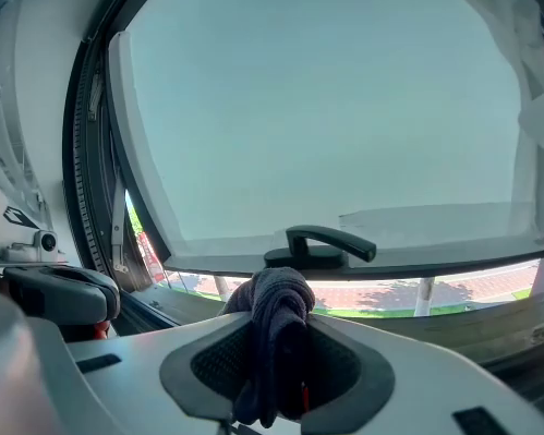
- For this image, determine the depth of the handle at pixel <339, 237>. (in mm)
- 146 millimetres
- Pixel <158, 169> and the handle at pixel <339, 237>: distance in mm?
- 404 millimetres
- Camera distance of pixel <141, 282> in mm?
- 368 millimetres
- What's the distance from my viewpoint to pixel <402, 190> in mm?
- 170 millimetres
- Which sits in front relative to the camera, the cloth at pixel <279, 326> or pixel <158, 169>?
- the cloth at pixel <279, 326>
- How much distance separates the camera from pixel <177, 314> in mm?
- 233 millimetres
- Guess how far pixel <365, 241> is from the lens. (in mm)
- 131 millimetres
